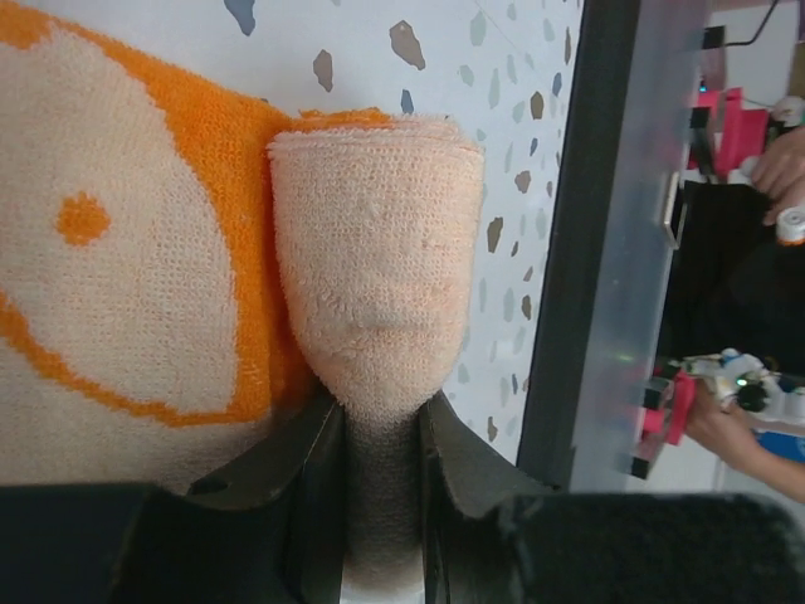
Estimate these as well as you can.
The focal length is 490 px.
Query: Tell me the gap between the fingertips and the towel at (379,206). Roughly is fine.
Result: ~6 centimeters
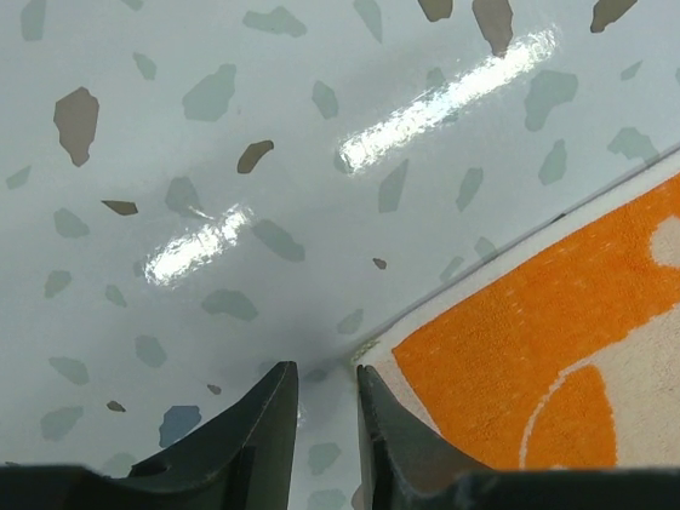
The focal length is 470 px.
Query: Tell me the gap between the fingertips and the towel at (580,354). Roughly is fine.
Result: ~10 centimeters
